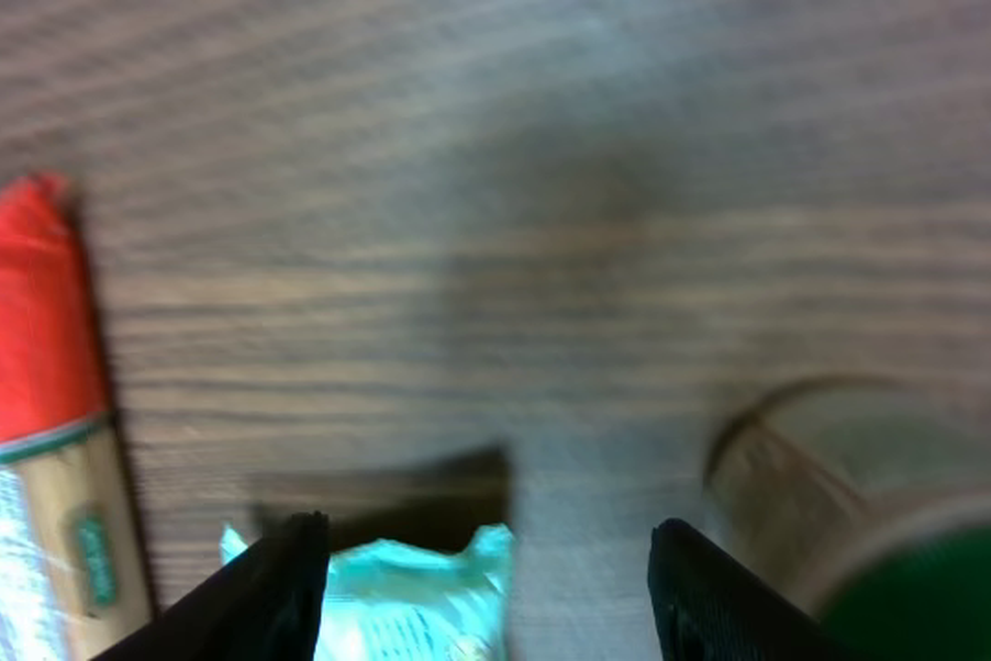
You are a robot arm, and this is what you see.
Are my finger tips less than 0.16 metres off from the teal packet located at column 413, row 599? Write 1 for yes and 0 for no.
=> 1
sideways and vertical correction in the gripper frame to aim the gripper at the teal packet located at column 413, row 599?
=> 0.020 metres to the left, 0.054 metres down
